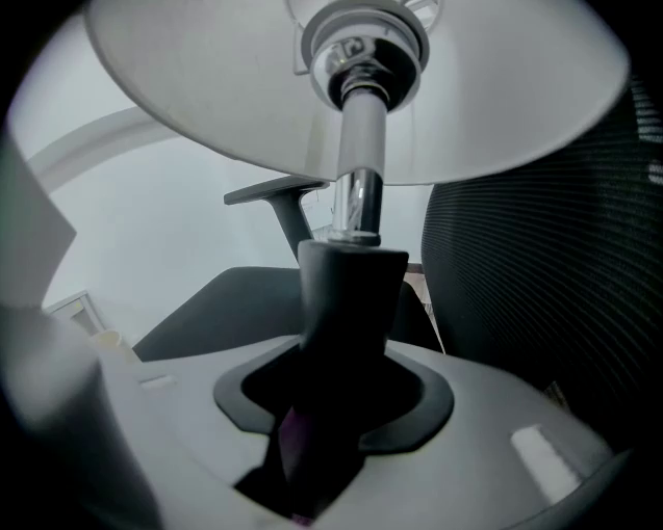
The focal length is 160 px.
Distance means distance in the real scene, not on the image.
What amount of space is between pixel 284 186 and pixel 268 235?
29.00 inches

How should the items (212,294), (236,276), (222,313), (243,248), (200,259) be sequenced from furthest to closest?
(243,248) > (200,259) > (236,276) > (212,294) > (222,313)

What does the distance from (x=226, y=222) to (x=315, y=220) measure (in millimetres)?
581

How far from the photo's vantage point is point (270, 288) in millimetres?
279

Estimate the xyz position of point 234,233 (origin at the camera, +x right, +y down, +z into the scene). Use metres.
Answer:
(-0.556, -0.179, 0.812)

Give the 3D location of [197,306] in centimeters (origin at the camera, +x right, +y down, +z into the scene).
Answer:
(-28.4, 8.9, 27.0)

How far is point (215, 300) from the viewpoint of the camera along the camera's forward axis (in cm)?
27.1

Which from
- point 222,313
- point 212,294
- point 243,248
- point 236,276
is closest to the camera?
point 222,313

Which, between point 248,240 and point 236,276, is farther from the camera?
point 248,240

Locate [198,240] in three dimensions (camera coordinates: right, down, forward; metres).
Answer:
(-0.707, -0.125, 0.685)

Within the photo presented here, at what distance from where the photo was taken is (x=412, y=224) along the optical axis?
3.078ft

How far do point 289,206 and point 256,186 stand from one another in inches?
3.33

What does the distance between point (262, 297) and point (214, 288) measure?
15.6cm

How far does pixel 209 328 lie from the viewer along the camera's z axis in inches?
8.32

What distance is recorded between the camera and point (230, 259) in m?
0.81

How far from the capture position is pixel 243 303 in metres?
0.25

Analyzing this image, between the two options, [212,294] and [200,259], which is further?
[200,259]

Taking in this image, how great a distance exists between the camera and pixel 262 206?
0.88 m

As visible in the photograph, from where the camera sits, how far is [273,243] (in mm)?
949

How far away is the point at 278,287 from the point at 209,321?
0.14m

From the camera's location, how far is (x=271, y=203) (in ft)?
0.96

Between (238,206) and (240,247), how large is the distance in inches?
9.60

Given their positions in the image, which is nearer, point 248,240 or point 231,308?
point 231,308
